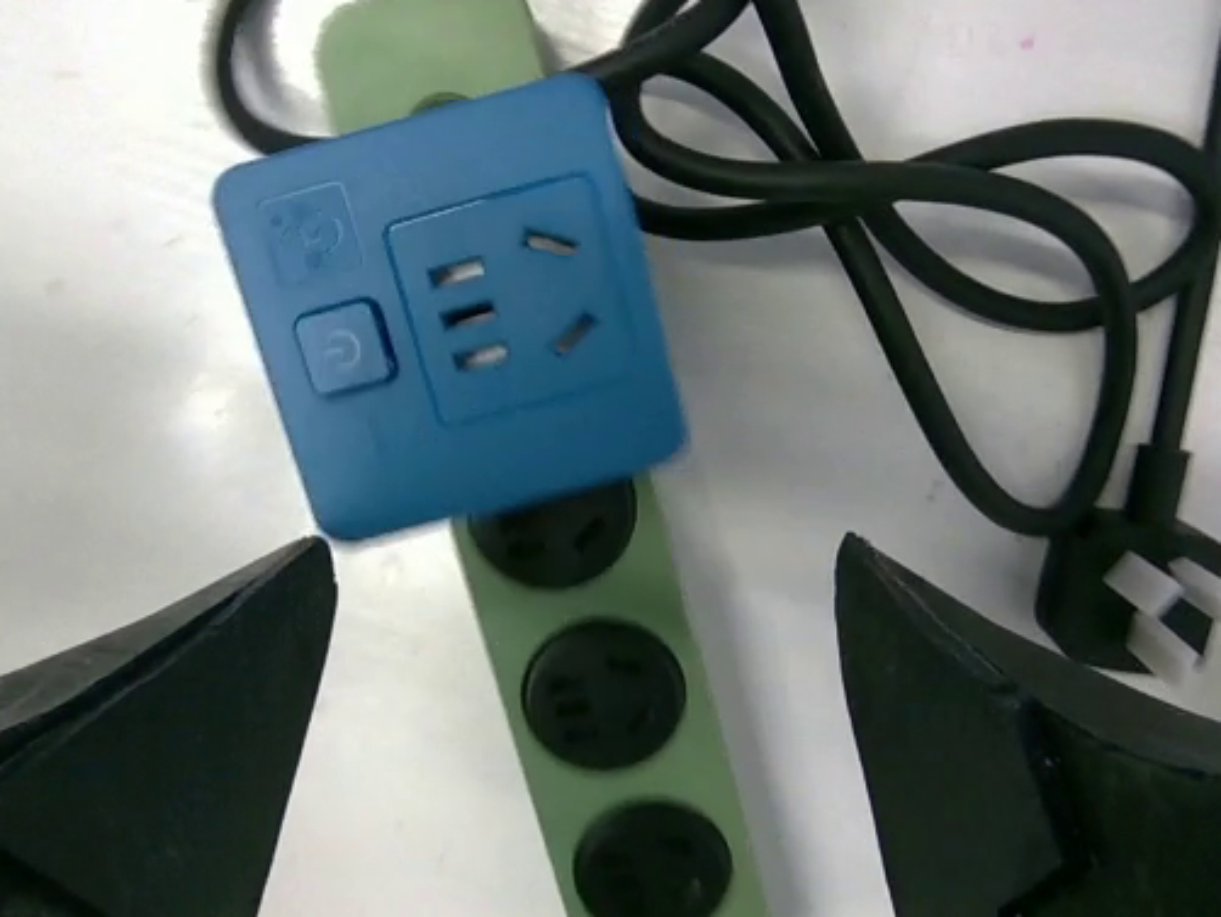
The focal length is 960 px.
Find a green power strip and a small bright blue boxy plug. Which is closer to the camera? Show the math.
Green power strip: at (645, 828), depth ~ 21.9 cm
Small bright blue boxy plug: at (439, 266), depth ~ 13.8 cm
Depths: 13.8 < 21.9
Answer: small bright blue boxy plug
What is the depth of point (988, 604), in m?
0.23
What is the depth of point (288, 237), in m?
0.14
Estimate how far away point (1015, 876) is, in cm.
8.1
